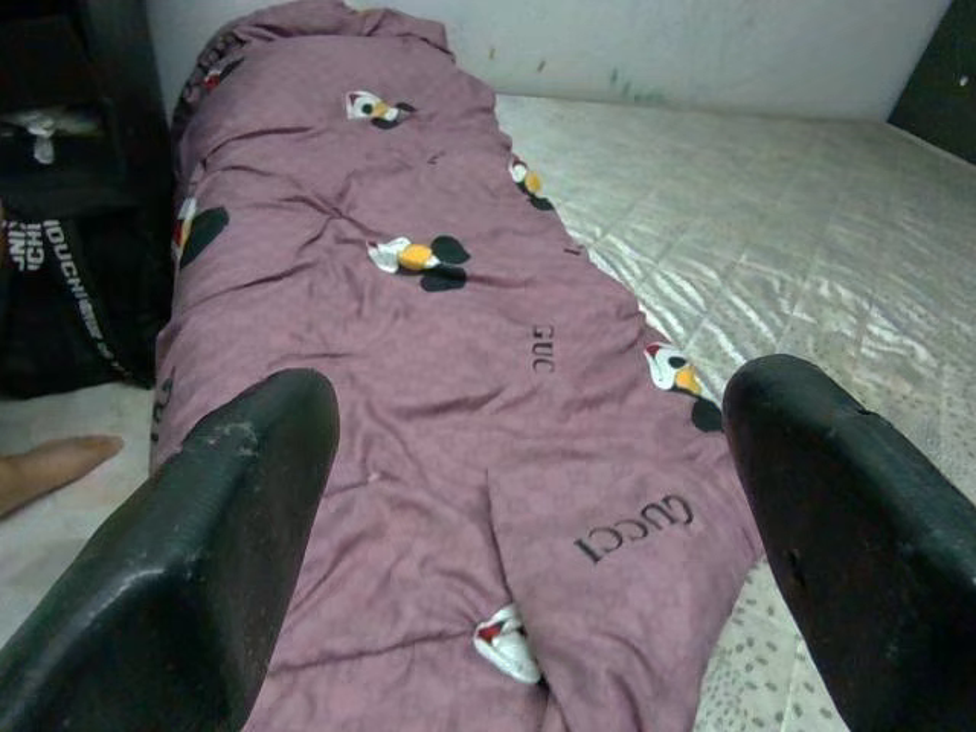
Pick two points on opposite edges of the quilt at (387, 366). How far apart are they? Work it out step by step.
True size ≈ 54.3 cm
Opposite edges: (156, 366), (691, 366)
Size in the image = 691 - 156 = 535 px
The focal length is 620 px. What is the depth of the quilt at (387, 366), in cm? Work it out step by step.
Depth = focal length × true size / size in the image = 620 × 54.3 / 535 = 62.9 cm
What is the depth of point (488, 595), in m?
0.415
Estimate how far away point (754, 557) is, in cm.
46.9
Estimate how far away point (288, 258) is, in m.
0.703
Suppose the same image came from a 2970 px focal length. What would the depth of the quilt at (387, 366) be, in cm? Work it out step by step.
Depth = focal length × true size / size in the image = 2970 × 54.3 / 535 = 301.4 cm
